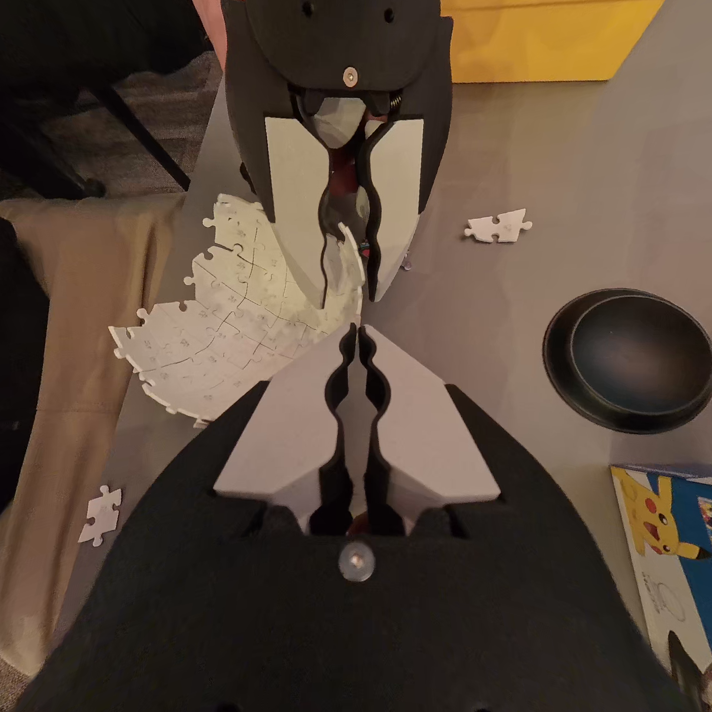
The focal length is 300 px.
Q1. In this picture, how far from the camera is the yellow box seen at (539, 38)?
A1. around 21.4 centimetres

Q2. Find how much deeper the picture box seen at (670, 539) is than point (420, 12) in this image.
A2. around 2.1 centimetres

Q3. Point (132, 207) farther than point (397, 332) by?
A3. around 9.1 centimetres

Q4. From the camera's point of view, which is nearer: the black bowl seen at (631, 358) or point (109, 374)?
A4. the black bowl seen at (631, 358)

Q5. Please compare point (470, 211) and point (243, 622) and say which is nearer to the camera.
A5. point (243, 622)

